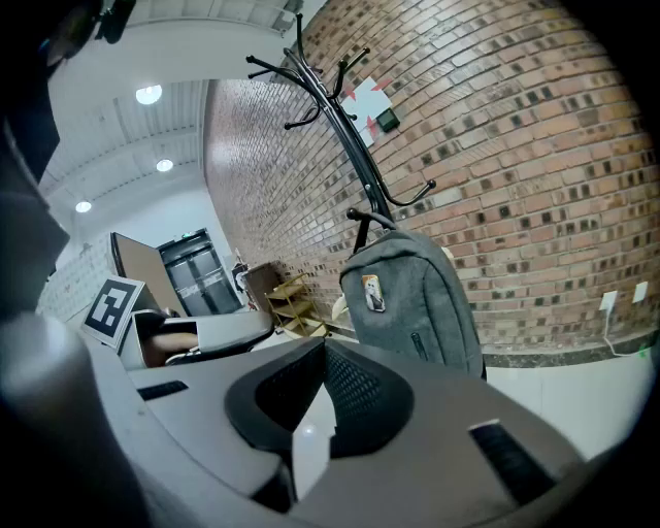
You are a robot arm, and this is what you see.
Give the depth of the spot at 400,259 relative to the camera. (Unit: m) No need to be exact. Around 0.24 meters.
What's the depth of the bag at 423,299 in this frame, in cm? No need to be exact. Looks like 21 centimeters.
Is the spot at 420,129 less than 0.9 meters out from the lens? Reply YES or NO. YES
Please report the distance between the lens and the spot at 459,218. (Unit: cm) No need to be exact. The depth is 53 centimeters.
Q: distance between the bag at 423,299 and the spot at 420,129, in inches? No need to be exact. It's about 28 inches.
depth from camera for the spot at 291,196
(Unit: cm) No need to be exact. The depth is 127 centimeters.
